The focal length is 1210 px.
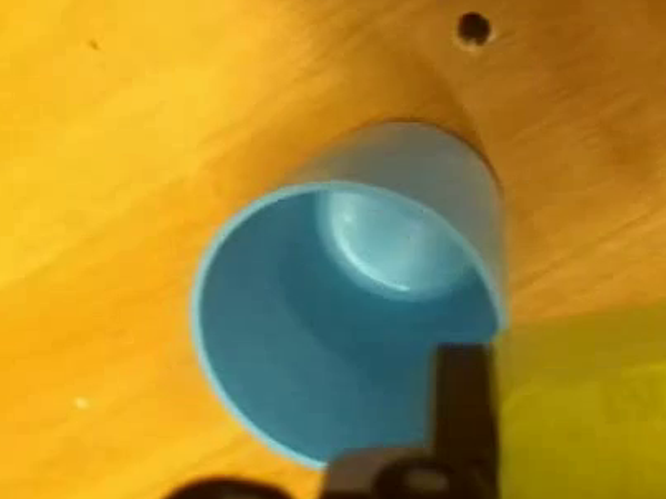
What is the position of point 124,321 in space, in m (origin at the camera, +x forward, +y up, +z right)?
(0.438, -0.026, -0.075)

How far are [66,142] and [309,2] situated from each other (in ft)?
0.336

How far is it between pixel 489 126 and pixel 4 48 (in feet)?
0.531

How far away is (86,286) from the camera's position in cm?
43.5

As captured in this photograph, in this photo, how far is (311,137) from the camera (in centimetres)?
38.3

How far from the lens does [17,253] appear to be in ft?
1.437

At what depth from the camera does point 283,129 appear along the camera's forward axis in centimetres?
38.6

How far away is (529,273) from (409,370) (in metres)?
0.055

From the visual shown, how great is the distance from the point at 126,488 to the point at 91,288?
0.088 metres

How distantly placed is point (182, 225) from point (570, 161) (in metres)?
0.134

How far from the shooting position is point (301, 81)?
0.377 metres

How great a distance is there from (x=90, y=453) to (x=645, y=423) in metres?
0.358

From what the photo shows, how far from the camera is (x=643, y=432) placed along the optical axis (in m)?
0.141

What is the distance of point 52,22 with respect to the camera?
0.397 meters

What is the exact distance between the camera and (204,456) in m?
0.456

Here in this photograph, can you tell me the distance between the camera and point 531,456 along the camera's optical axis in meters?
0.141

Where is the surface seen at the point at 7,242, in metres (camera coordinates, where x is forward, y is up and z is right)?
(0.437, 0.002, -0.115)

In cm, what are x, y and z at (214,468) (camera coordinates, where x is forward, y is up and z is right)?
(45.7, -8.3, -4.5)
